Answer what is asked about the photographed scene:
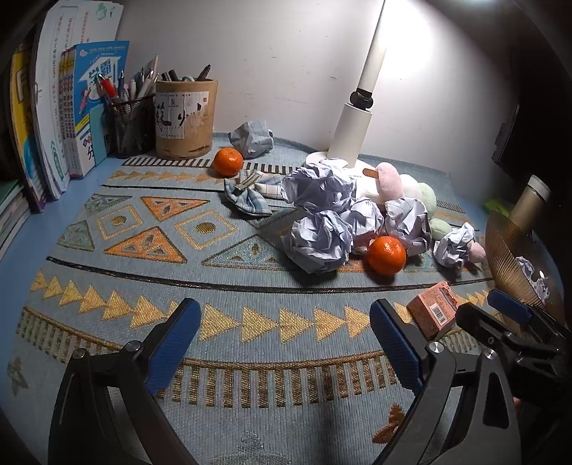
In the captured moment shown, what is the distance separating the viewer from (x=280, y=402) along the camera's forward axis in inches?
4.17

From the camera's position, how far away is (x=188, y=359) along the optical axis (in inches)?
4.48

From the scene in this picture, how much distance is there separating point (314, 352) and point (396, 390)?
7.3cm

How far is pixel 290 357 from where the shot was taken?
130 mm

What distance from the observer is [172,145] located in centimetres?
27.0

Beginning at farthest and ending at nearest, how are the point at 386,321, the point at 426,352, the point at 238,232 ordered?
the point at 238,232 → the point at 386,321 → the point at 426,352

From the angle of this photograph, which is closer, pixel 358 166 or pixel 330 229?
pixel 330 229

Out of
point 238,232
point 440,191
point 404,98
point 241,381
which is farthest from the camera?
point 440,191

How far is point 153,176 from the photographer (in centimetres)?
24.8

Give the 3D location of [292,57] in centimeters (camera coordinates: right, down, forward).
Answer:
(1.5, -29.8, 27.0)

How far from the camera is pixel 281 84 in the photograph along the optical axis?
30.5cm

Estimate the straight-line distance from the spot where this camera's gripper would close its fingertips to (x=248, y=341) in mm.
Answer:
41

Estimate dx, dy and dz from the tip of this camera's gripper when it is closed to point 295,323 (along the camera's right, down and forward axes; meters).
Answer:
(0.009, 0.026, 0.019)

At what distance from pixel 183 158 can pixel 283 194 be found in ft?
0.659

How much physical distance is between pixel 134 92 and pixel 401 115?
497 mm

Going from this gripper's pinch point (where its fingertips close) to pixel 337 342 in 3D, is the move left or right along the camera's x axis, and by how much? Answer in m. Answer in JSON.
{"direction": "right", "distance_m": 0.040}

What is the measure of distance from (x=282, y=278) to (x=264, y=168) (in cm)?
19.1

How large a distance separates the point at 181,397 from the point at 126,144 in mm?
362

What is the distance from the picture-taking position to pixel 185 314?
3.63 inches

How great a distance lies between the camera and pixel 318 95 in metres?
0.321

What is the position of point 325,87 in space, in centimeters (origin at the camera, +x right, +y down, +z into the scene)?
(7.2, -26.0, 31.0)

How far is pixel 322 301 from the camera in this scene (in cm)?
16.8

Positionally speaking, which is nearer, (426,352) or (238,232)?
(426,352)

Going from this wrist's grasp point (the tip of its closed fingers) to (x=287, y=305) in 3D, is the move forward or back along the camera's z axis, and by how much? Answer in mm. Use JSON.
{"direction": "forward", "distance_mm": 29}

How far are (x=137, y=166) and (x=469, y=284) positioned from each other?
50.7 cm

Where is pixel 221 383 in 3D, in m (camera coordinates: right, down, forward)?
(-0.037, 0.088, 0.108)

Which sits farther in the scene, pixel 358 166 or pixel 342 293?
pixel 358 166
